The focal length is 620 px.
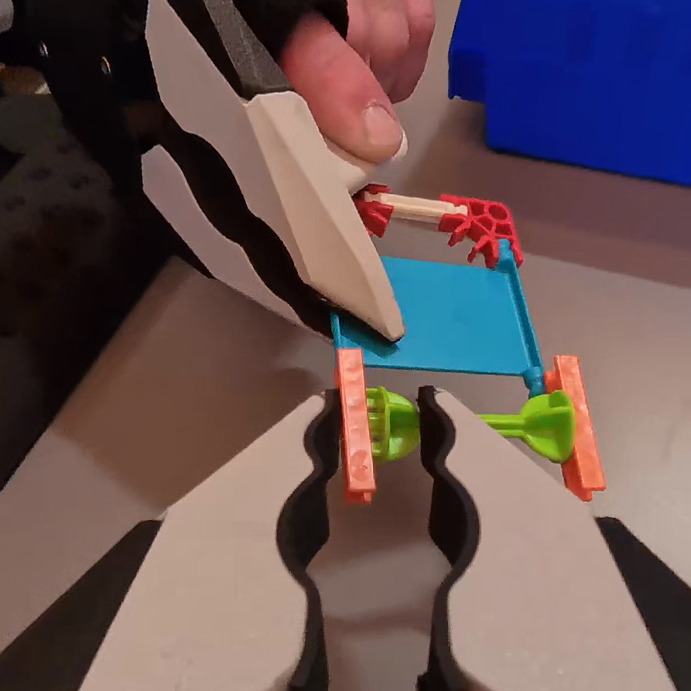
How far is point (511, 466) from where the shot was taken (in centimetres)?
10.2

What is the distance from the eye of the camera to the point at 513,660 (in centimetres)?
6.6

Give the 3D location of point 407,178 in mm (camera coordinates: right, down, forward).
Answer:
(33, -79, 331)

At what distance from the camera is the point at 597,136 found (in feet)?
0.989

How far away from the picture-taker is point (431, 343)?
16.6 centimetres

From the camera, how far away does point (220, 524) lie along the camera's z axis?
0.296ft

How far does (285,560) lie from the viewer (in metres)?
0.083

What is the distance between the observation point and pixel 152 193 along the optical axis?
0.214m

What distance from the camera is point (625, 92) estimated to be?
11.02 inches

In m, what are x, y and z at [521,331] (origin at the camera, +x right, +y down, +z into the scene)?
(0.049, -0.002, 0.173)
